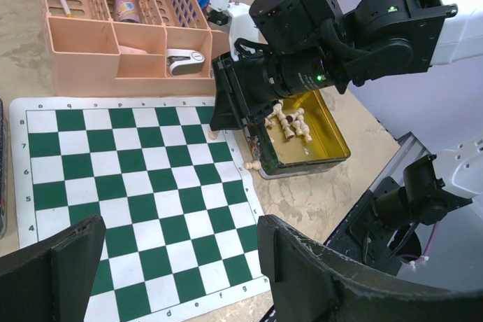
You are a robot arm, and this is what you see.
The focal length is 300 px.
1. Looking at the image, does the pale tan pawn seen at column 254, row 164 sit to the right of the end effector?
Yes
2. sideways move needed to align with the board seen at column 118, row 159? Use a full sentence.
Measured left/right from the fingertips, the board seen at column 118, row 159 sits 10.8 cm to the left.
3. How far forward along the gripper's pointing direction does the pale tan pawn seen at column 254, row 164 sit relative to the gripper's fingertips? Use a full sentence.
In the gripper's forward direction, the gap from the tips to the pale tan pawn seen at column 254, row 164 measures 26.5 cm.
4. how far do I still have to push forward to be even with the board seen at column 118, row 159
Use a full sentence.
Measured along the approach axis, the fingertips are short of the board seen at column 118, row 159 by 21.8 cm.
